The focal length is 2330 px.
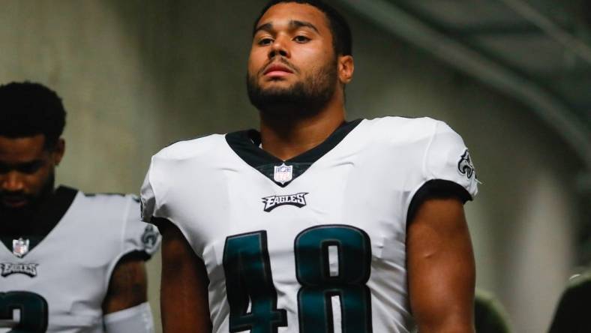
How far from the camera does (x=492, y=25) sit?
11.6m

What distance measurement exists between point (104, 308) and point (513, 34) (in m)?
6.63

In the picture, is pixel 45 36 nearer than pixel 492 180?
Yes

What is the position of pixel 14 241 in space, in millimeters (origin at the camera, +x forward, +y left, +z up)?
(5586, 673, -181)

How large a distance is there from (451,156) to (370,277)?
0.23 meters

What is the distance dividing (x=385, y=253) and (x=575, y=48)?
8.36 metres

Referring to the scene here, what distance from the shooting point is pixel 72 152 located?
6.84m

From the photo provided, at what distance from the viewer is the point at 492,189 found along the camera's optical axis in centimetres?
1305

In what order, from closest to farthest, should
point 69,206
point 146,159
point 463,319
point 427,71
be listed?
point 463,319 < point 69,206 < point 146,159 < point 427,71

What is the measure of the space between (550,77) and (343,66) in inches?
377

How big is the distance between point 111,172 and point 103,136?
0.16 meters

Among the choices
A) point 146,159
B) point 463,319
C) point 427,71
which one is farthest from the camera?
point 427,71

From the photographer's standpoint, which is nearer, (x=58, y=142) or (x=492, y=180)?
(x=58, y=142)

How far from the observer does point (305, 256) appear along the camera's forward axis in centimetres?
358

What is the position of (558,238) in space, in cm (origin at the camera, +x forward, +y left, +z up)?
(1527, -172, -47)

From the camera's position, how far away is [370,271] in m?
3.57

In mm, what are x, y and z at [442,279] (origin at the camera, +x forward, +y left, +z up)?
(3523, -223, -171)

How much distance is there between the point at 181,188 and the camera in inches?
152

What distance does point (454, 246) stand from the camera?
141 inches

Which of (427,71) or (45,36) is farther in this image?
(427,71)

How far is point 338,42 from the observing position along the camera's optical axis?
416 centimetres

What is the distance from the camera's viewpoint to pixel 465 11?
1107cm

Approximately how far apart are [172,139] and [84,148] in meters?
0.74
